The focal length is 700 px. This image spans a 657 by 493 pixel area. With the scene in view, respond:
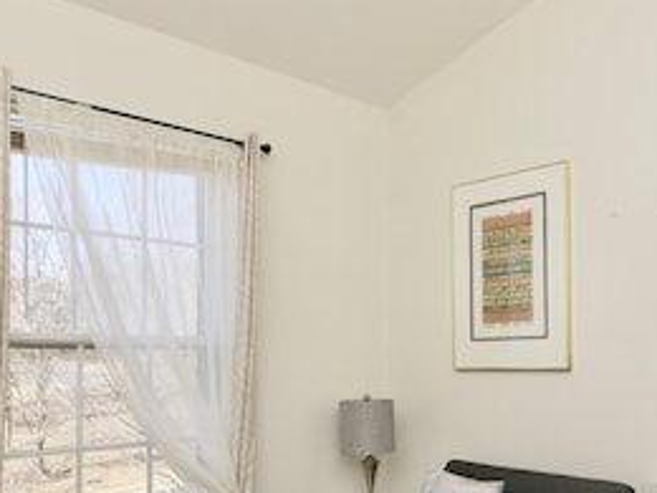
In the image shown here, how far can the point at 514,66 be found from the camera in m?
3.10

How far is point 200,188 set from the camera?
122 inches

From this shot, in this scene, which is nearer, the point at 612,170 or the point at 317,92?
the point at 612,170

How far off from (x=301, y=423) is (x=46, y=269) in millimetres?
1251

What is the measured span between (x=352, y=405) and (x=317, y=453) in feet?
1.04

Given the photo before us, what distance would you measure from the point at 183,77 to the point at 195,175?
41cm

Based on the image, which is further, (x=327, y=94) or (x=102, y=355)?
(x=327, y=94)

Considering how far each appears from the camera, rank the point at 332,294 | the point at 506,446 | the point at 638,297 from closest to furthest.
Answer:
the point at 638,297
the point at 506,446
the point at 332,294

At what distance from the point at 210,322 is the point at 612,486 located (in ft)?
5.68

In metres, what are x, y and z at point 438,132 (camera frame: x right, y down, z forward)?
(0.56, -0.54, 3.48)

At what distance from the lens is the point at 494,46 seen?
3.21m

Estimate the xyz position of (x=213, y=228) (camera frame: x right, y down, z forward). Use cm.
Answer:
(-44, -6, 309)

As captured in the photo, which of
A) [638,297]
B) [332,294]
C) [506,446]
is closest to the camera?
[638,297]

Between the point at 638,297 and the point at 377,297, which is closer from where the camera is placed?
the point at 638,297

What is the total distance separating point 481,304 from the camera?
124 inches

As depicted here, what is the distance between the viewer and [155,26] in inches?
122

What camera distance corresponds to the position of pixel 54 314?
9.10 feet

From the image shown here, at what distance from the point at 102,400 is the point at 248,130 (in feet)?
4.26

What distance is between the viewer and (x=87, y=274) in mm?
2794

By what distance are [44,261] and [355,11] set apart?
1.55m

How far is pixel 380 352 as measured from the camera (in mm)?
3643

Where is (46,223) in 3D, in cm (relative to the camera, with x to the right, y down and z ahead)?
(-96, -6, 279)

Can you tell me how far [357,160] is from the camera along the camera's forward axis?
368cm
